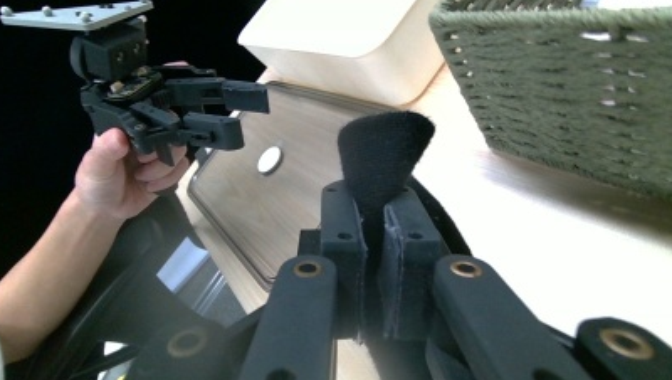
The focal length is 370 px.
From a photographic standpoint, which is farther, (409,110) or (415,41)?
(409,110)

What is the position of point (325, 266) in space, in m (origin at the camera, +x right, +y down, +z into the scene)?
(-0.002, 0.015, 0.070)

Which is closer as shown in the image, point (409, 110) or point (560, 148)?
point (560, 148)

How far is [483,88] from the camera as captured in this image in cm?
21.3

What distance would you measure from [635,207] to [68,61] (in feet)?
4.29

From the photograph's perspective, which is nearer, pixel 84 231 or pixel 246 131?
pixel 84 231

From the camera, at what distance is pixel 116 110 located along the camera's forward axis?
0.863 feet

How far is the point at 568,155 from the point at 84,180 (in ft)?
1.23

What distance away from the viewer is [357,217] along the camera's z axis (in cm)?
8.8

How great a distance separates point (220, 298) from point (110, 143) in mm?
1256

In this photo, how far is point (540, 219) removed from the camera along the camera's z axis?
8.82 inches

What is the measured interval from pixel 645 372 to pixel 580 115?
0.16 metres

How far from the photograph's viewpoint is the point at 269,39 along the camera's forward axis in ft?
1.67

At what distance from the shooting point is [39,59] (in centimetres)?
99.1

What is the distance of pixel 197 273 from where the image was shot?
158.1cm

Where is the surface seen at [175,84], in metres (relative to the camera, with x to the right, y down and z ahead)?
(-0.131, -0.086, 0.294)

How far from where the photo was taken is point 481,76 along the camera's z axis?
0.20 meters
